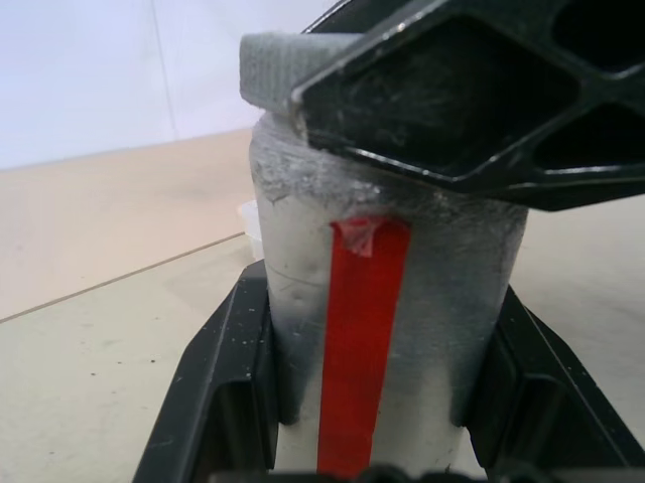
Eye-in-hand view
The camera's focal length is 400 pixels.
Input: Say the depth of the spot at pixel column 422, row 423. I need it in centimetres. Tell me briefly.
Output: It's about 6.8 centimetres away.
Input: I'd like to know the distance between the spot at pixel column 319, row 413 and the spot at pixel column 55, row 323. I need it in centimetres. Tell me briefly.
Output: It's about 19.6 centimetres.
Input: Tell me the distance from the camera to the spot at pixel column 319, row 413. I need it in centimetres. Tell me briefly.
Output: It's 6.9 centimetres away.
Input: Between the spot at pixel column 350, row 376 and the spot at pixel column 55, row 323, which is at greater depth? Use a full sentence.
Output: The farther one is the spot at pixel column 55, row 323.
Input: Work out how much farther the spot at pixel column 5, row 410 lies from the camera than the spot at pixel column 524, row 323 does. I need it in centimetres. Use a full sentence.
Output: The spot at pixel column 5, row 410 sits 8.4 centimetres further back.
Input: Find out if the spot at pixel column 462, row 233 is farther than 10 centimetres from the camera
Return a boolean.
Output: False
